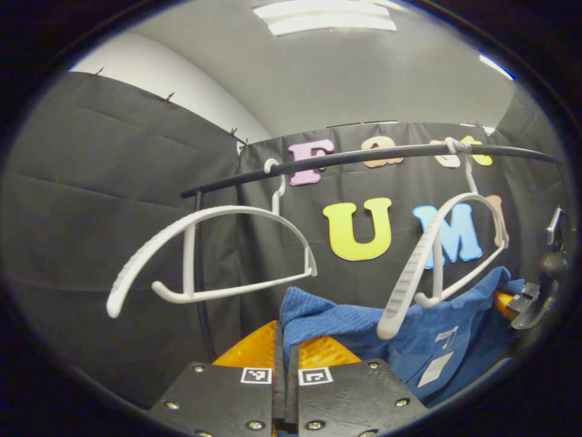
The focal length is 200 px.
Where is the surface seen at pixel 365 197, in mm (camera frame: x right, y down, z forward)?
(352, -112, 867)

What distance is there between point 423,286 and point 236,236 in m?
0.926

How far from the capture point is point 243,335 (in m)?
0.762

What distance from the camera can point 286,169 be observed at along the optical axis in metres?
0.275

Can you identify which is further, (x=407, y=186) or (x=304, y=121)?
(x=304, y=121)

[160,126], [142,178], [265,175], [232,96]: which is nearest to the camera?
[265,175]

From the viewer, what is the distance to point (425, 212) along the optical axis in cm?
69.5

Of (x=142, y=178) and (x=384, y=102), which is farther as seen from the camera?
(x=384, y=102)

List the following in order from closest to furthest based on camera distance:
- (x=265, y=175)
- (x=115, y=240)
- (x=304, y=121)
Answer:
1. (x=265, y=175)
2. (x=115, y=240)
3. (x=304, y=121)

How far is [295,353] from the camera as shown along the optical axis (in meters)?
0.081

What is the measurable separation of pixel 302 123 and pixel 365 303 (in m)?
2.944

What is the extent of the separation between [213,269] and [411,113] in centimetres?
326.3

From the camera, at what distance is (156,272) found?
1.981ft

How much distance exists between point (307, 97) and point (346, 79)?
63.0cm

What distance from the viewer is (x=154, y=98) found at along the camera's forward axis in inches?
26.38

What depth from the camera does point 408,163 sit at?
33.39 inches

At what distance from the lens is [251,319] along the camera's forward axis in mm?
785

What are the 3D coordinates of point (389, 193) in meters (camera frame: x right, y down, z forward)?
(0.467, -0.135, 0.828)

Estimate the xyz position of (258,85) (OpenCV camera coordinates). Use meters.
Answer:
(-0.380, -1.912, 1.890)

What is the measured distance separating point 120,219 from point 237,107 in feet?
7.464

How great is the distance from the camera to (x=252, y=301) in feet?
2.692

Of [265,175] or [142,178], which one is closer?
[265,175]

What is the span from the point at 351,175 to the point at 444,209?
0.889 metres
